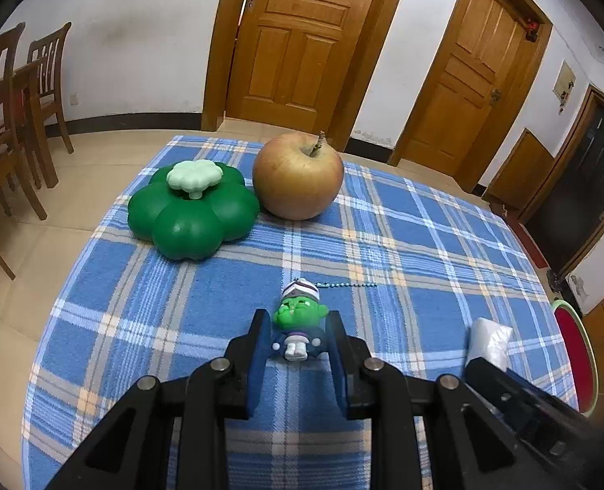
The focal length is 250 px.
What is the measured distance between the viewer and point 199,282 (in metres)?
0.142

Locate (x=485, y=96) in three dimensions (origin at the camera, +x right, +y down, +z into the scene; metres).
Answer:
(1.556, -1.283, 1.414)

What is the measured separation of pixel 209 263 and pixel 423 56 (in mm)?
1753

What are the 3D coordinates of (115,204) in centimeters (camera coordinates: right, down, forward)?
(-15.6, -3.5, 16.5)

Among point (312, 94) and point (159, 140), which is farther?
point (312, 94)

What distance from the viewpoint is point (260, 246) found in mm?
174

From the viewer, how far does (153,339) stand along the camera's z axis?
0.110m

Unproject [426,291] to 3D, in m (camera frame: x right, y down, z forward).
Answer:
(0.101, 0.037, 0.183)

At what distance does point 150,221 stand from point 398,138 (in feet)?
5.975

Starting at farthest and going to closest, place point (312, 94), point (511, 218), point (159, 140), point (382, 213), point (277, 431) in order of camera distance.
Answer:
point (511, 218)
point (312, 94)
point (159, 140)
point (382, 213)
point (277, 431)

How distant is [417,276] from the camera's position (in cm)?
19.1

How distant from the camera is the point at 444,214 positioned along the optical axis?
0.283 meters

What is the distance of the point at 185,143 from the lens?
25.6 centimetres

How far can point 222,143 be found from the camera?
26.8 cm

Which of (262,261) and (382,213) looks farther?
(382,213)

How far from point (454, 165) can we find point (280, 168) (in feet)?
7.997

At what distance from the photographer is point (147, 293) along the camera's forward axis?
0.126 m

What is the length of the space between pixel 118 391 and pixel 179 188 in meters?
0.127

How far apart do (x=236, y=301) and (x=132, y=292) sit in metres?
0.066

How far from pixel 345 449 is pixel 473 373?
0.085 meters

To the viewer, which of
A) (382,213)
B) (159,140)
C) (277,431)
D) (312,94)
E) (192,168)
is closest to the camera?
(277,431)

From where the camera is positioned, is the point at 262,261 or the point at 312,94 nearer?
the point at 262,261

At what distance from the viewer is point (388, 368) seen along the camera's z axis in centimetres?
7.1
